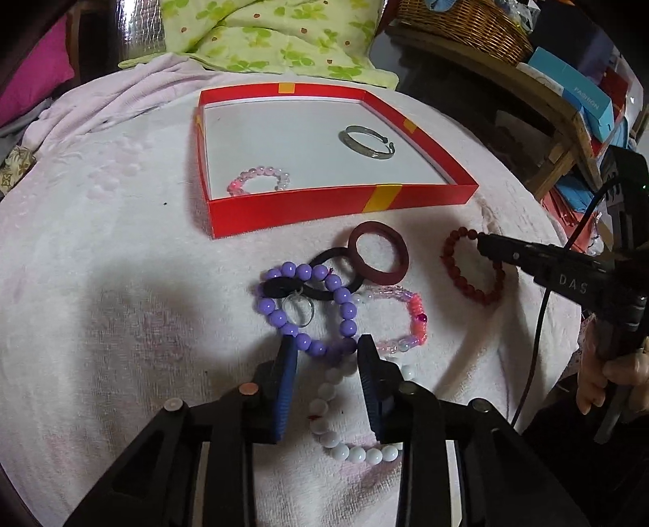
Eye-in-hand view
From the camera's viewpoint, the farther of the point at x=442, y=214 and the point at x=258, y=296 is the point at x=442, y=214.
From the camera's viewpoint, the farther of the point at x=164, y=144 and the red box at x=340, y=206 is the point at x=164, y=144.
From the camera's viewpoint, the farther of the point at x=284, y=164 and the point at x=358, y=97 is the point at x=358, y=97.
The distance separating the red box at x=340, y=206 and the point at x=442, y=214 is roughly 11.5 centimetres.
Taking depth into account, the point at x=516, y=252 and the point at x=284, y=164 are 20.5 centimetres apart.
